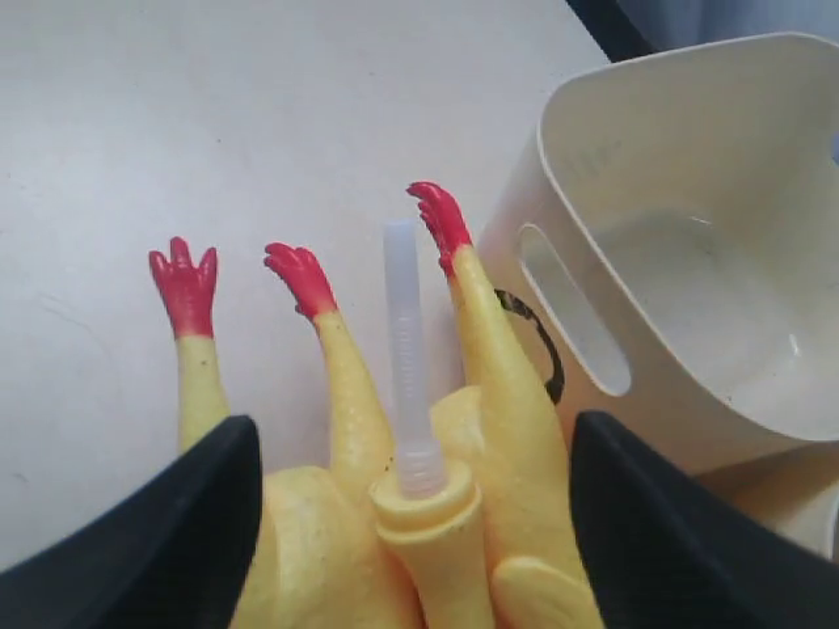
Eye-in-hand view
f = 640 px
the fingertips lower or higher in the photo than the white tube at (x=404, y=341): lower
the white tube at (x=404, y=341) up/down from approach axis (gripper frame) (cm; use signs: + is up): -3
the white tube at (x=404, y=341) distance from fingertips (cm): 11
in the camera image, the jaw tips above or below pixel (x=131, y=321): below
